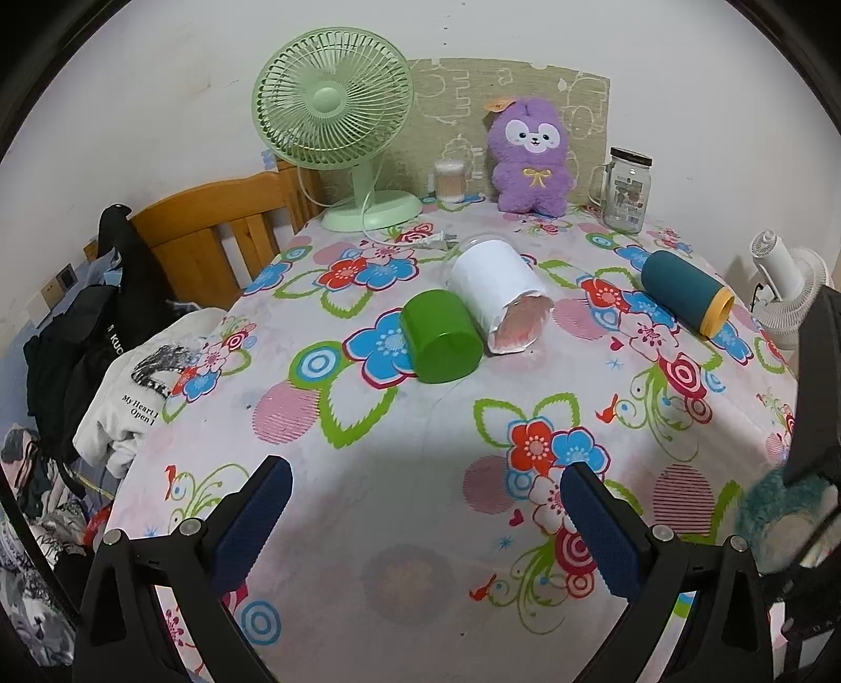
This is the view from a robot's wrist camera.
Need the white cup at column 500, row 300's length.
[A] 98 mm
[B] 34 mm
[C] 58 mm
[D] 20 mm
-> A
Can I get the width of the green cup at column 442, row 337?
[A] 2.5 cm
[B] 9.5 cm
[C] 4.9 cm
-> C
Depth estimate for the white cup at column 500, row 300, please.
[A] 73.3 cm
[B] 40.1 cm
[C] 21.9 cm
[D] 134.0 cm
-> C
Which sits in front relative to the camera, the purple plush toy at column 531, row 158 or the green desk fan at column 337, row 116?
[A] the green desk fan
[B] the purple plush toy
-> A
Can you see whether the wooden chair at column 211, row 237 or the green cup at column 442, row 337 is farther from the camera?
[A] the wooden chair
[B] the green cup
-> A
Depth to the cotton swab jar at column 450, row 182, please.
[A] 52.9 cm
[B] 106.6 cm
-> A
